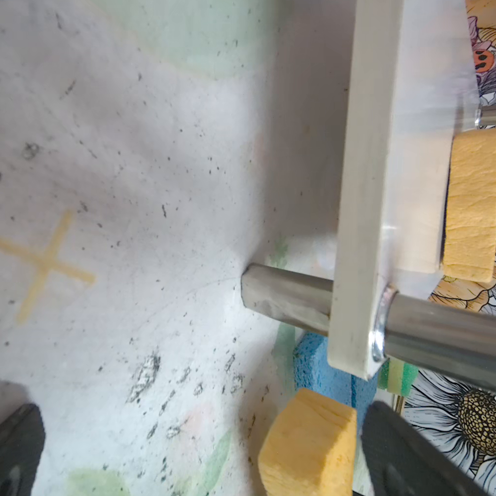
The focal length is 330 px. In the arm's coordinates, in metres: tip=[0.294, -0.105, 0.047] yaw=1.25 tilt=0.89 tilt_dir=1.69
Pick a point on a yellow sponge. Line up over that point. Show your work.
Yellow sponge: pixel (479, 147)
Where the gripper would land: (122, 376)
Offset right in the image ≈ 0.262 m
Offset up in the image ≈ 0.091 m
Image right, in the arm's axes = (cos(yaw), sin(yaw)) = (cos(1.25), sin(1.25)) = (0.315, 0.949)
Image up, in the arm's axes = (-sin(yaw), cos(yaw)) = (-0.949, 0.315)
Move = offset right × image right + offset up × image up = 0.262 × (0.315, 0.949) + 0.091 × (-0.949, 0.315) = (-0.004, 0.277) m
Target = tip + move = (0.294, -0.105) + (-0.004, 0.277) = (0.290, 0.172) m
Distance to move = √((-0.004)² + 0.277²) = 0.277 m
Lined up before the move (within 0.02 m)? 0.277 ≥ 0.02, so no
